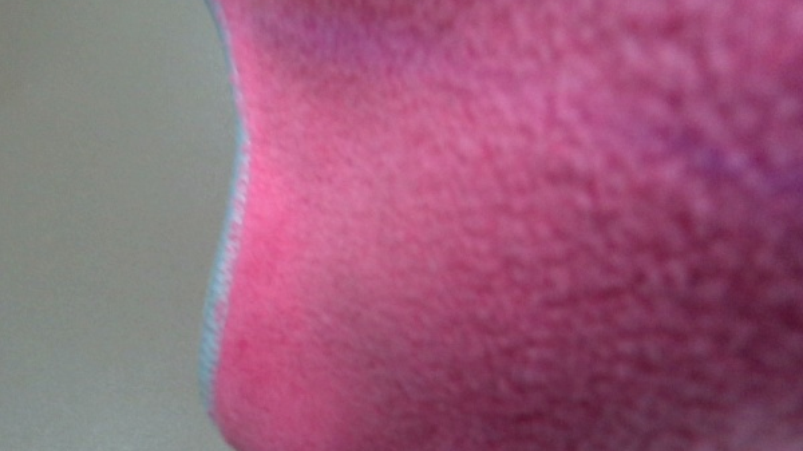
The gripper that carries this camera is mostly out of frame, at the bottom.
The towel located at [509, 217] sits 0.12 m from the gripper's fingertips.
